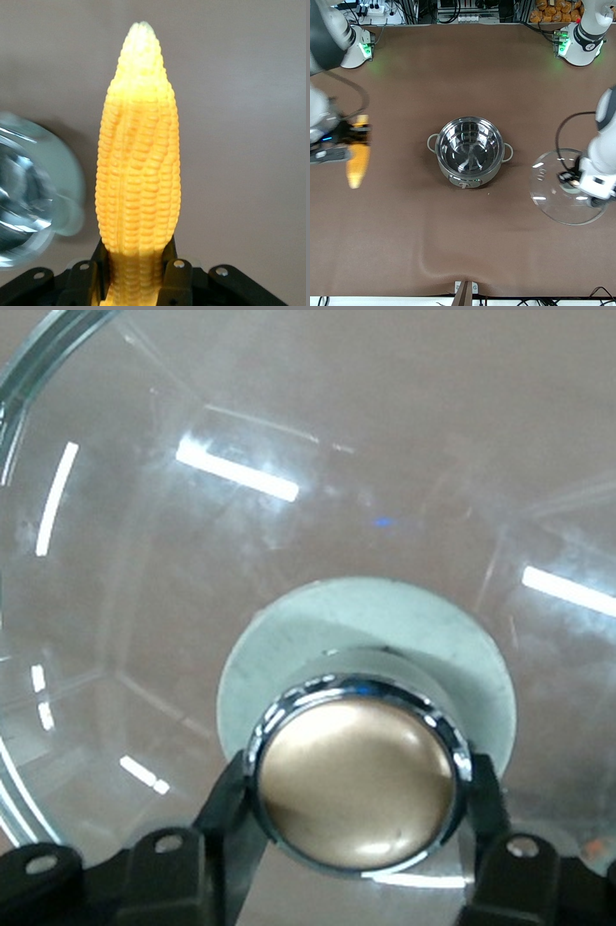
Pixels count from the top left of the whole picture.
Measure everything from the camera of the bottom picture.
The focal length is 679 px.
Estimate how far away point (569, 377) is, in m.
0.347
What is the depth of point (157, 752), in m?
0.276
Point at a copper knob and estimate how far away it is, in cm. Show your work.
Location: (355, 780)
Endpoints: (257, 725), (457, 825)
Size in pixels = sqrt((457 - 257)^2 + (825 - 725)^2) = 224 px
Actual size ≈ 4.4 cm
Depth = focal length * actual size / size in pixels = 679 * 4.4 / 224 = 13.3 cm
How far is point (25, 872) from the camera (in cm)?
10.4
